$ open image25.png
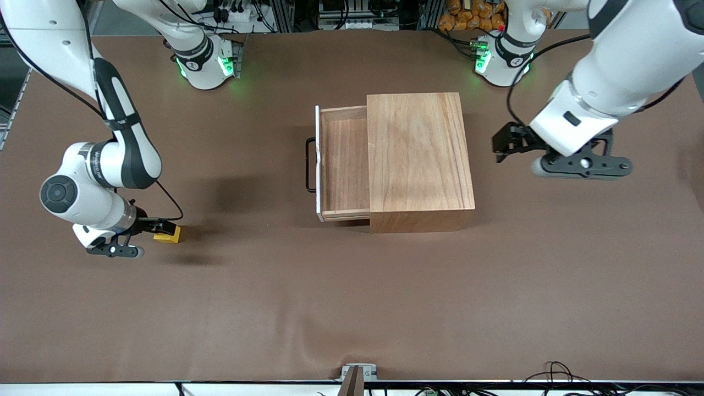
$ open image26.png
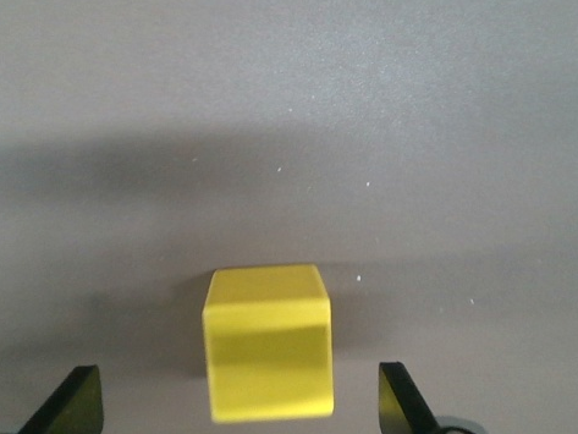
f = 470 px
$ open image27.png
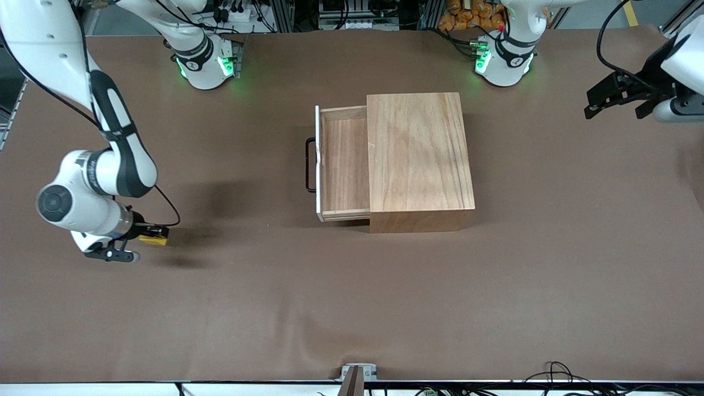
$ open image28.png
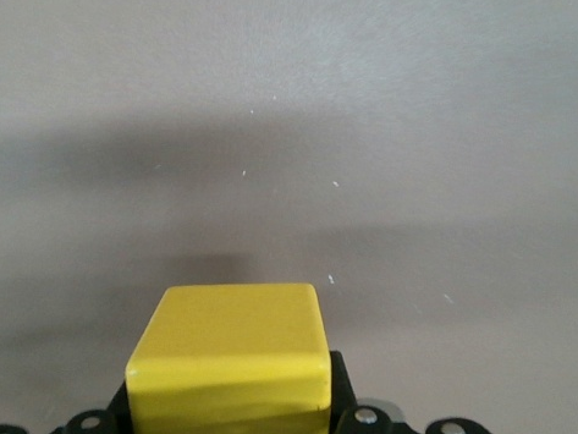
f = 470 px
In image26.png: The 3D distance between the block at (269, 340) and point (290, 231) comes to 5.6 cm.
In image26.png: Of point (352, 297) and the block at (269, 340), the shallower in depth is the block at (269, 340).
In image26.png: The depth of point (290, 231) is 22.3 cm.
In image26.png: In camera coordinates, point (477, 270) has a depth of 23.3 cm.
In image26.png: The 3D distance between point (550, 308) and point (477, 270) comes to 4.4 cm.
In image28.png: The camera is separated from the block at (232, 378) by 11.5 cm.
